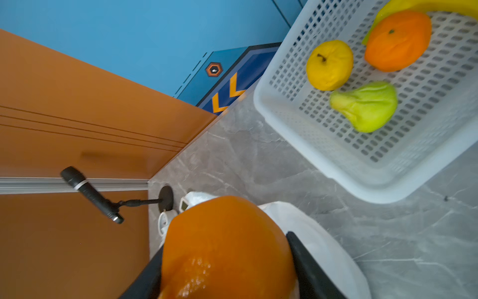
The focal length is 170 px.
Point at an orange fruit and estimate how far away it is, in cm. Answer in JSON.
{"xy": [399, 39], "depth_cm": 23.4}
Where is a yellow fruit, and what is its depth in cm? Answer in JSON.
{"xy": [331, 59], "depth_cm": 27.6}
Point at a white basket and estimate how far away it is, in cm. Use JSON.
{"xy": [382, 163], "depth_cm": 26.6}
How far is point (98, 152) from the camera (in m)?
0.607
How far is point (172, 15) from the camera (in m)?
0.314
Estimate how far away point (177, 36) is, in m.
0.348
